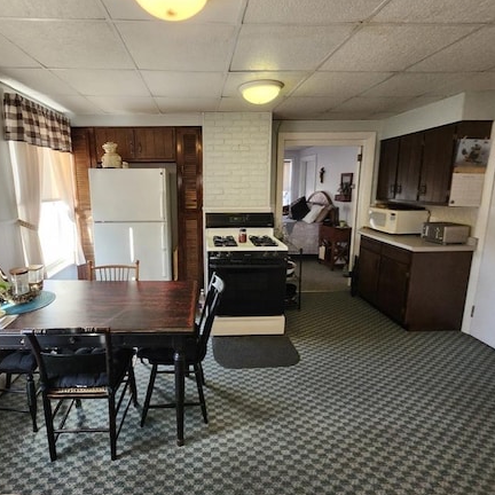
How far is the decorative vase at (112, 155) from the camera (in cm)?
359.8
